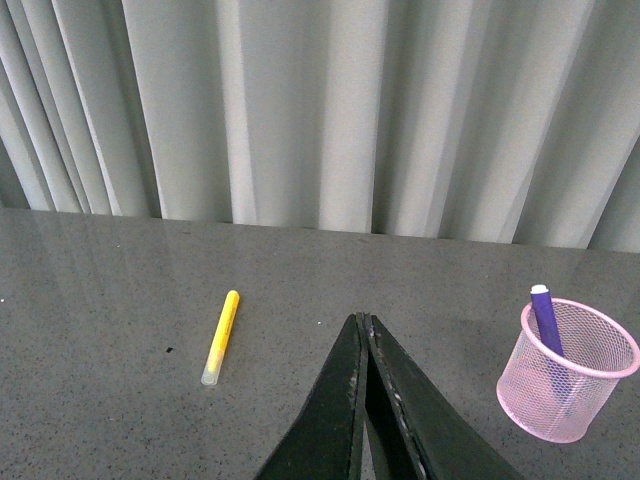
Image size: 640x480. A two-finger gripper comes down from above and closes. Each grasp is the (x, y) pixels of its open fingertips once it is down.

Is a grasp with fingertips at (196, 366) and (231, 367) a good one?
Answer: No

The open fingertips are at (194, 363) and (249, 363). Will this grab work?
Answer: No

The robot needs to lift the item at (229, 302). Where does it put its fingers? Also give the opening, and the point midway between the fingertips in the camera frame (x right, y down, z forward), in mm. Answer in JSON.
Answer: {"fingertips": [[208, 334], [239, 335]], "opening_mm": 35, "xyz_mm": [-106, 99, 444]}

